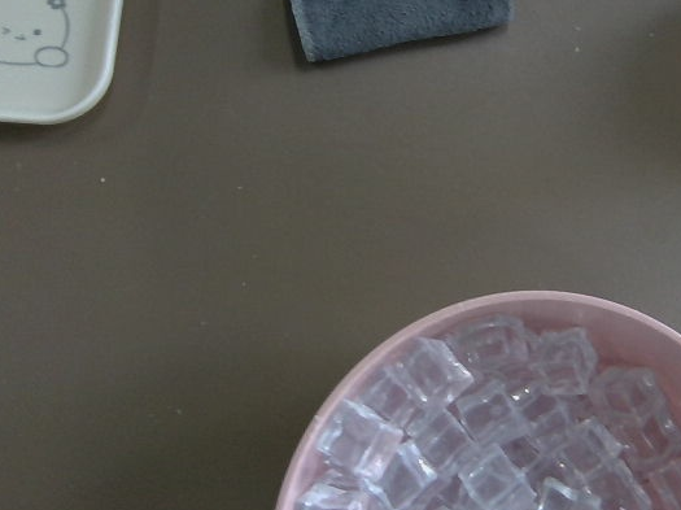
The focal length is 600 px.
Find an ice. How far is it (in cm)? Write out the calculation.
Position in the image: (358, 443)
Edge pixels: (327, 421), (388, 460)
Apparent span = sqrt((388 - 327)^2 + (460 - 421)^2) = 72 px
Actual span: about 2.9 cm
Distance = focal length * actual span / apparent span = 600 * 2.9 / 72 = 24.2 cm
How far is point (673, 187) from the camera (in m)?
0.344
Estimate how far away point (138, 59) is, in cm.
33.9
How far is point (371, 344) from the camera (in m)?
0.324
